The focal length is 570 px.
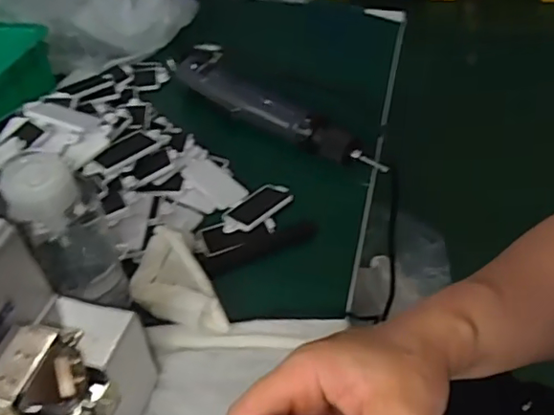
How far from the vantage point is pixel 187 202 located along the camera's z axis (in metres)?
0.518

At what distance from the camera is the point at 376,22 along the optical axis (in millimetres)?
763

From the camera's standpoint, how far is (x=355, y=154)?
52.5 centimetres

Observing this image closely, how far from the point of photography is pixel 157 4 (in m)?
0.618

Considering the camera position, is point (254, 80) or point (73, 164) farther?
point (254, 80)

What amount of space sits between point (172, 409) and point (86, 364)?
8.3cm

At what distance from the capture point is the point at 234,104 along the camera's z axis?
1.909 feet

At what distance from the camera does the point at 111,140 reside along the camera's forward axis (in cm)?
50.7

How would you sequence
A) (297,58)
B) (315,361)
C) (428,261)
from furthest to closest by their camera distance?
1. (428,261)
2. (297,58)
3. (315,361)

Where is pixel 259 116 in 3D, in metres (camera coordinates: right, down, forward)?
(-0.017, -0.092, 0.573)

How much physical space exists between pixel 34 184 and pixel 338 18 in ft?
1.726

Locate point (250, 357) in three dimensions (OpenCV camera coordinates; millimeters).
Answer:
(-19, 106, 404)

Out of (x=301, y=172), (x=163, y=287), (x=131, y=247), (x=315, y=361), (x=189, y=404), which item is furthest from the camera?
(x=301, y=172)

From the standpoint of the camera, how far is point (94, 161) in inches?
19.53

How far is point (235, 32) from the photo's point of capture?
0.796m

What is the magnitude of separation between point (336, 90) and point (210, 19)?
221 millimetres

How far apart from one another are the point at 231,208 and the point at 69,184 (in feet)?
0.544

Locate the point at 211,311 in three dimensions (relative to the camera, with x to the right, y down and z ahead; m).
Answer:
(-0.046, 0.074, 0.408)

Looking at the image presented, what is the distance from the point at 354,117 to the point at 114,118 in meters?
0.489

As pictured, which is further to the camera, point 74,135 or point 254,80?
point 254,80

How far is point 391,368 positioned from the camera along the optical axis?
0.866 ft

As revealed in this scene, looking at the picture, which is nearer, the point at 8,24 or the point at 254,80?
the point at 8,24
